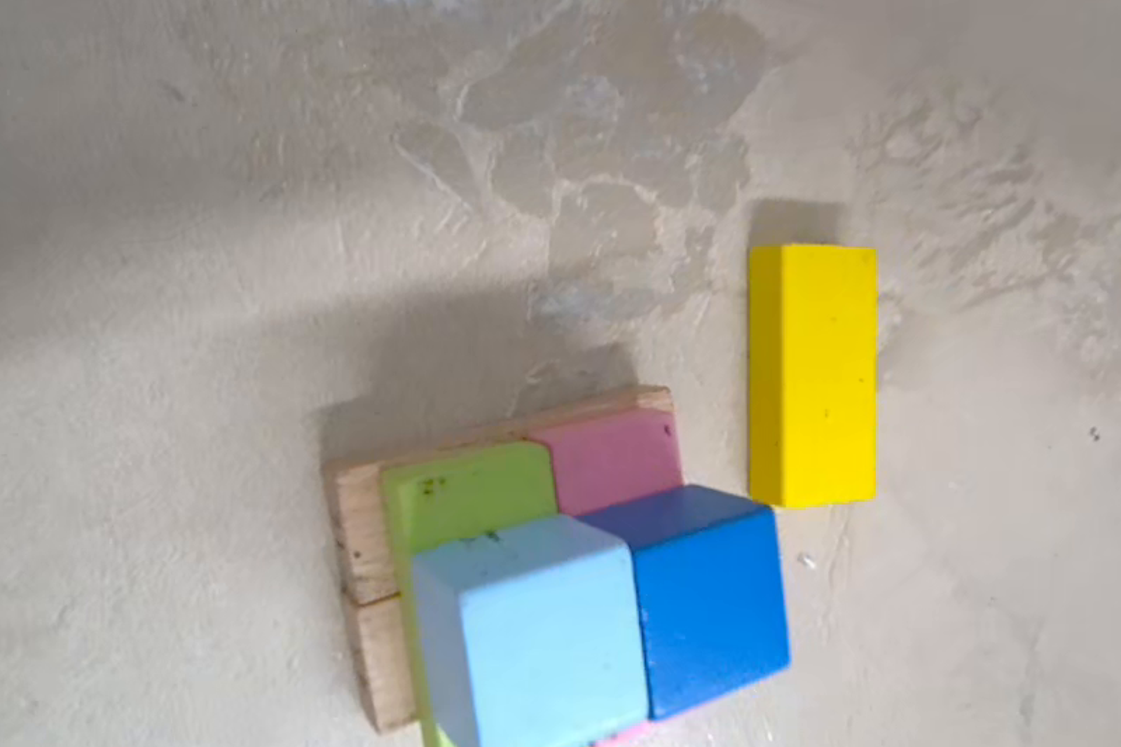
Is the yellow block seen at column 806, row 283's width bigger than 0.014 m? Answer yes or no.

Yes

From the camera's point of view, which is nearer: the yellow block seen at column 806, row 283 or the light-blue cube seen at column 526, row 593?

The light-blue cube

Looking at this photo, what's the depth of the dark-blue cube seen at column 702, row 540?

16 cm

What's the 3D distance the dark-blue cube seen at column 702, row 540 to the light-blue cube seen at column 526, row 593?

3 cm

